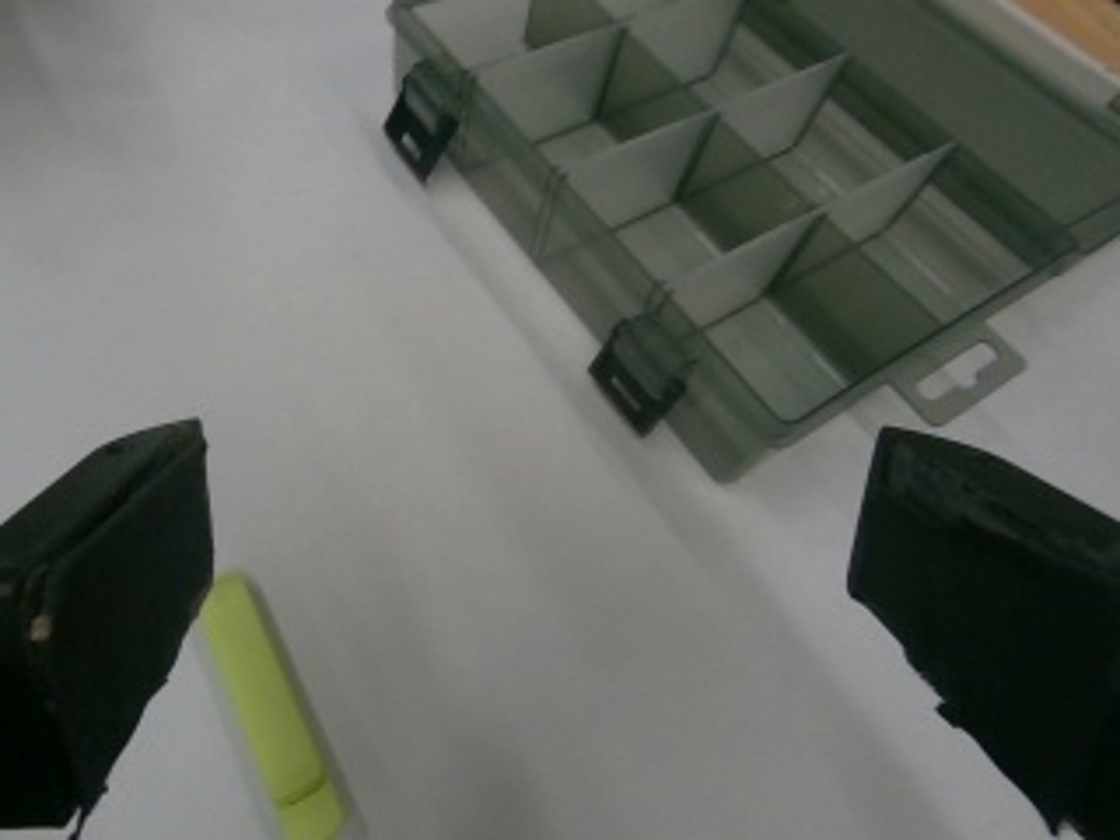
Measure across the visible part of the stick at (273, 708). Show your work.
True size ~ 1.6 cm
Endpoints: (235, 724), (303, 696)
Size in pixels = sqrt((303 - 235)**2 + (724 - 696)**2) = 74 px
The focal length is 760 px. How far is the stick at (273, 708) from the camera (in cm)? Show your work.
Distance from the camera = focal length * true size / size in pixels = 760 * 1.6 / 74 = 16.4 cm
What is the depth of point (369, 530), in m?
0.21
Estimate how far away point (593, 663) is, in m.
0.20
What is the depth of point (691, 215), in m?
0.27
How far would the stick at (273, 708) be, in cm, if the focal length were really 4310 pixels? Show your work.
Distance from the camera = focal length * true size / size in pixels = 4310 * 1.6 / 74 = 93.2 cm
